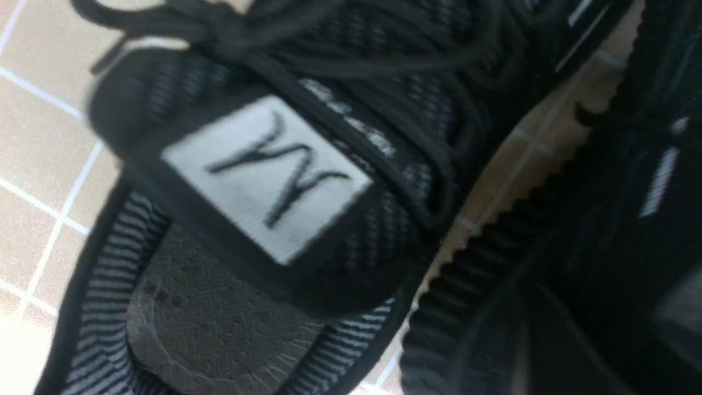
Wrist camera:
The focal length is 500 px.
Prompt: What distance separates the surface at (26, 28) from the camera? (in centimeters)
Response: 17.1 centimeters.

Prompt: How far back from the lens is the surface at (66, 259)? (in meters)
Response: 0.184 meters.

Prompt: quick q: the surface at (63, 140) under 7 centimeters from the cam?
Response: No.

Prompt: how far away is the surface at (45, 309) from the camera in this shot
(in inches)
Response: 7.4 inches.

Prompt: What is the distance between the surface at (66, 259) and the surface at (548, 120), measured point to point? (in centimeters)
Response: 17.9 centimeters.

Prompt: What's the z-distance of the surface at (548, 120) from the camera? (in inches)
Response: 6.6 inches.

